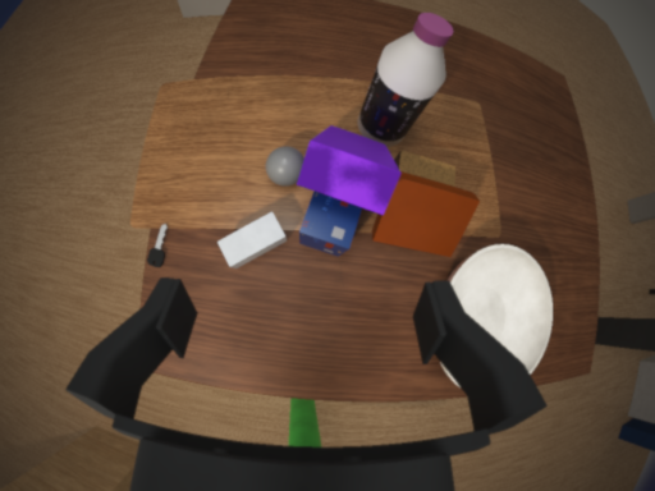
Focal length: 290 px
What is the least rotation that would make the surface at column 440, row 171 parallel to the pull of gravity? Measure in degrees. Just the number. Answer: 90
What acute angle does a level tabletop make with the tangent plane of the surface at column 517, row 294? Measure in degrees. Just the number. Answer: 30
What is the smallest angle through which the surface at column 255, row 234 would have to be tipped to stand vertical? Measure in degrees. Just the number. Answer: 90
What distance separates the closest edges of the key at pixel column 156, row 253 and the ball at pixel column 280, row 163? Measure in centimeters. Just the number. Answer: 13
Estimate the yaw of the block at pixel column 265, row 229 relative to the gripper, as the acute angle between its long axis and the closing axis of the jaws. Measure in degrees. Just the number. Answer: 30
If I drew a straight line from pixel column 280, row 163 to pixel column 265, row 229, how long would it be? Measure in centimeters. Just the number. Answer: 7
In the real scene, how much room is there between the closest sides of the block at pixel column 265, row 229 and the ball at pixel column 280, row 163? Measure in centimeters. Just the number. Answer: 3
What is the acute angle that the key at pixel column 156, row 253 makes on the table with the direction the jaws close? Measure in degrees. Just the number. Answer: 76
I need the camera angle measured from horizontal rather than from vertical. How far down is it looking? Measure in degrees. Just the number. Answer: 81
